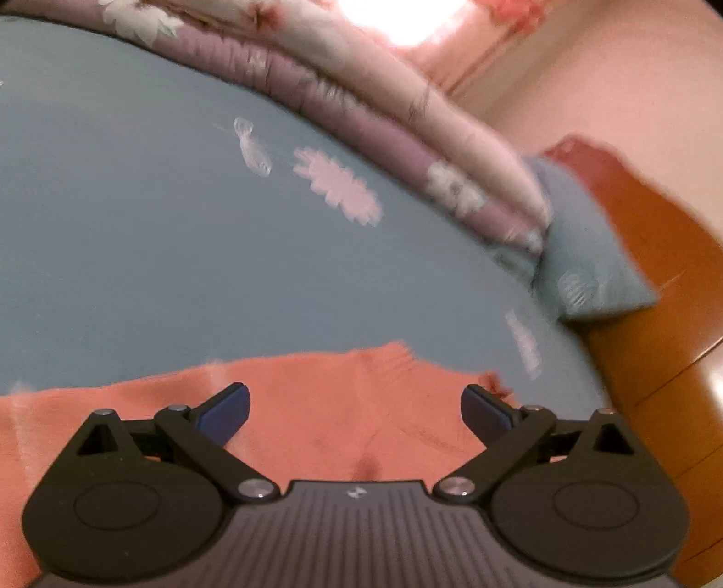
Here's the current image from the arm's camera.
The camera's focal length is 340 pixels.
### Does the surface at x=147, y=101 appear deeper in the image than the surface at x=86, y=369? Yes or no?
yes

### Give an estimate of the distance between the surface at x=150, y=171 and the surface at x=86, y=369. Use centimetres. No need to be exact.
roughly 18cm

### the surface at x=392, y=442 further from lens than the surface at x=399, y=272
Yes or no?
no

### Which is farther away in this picture, the surface at x=584, y=96 or the surface at x=150, y=171?
the surface at x=584, y=96

### What's the distance to the surface at x=384, y=231 from the camera position? Use centimetres. No need to be exact.
roughly 33cm

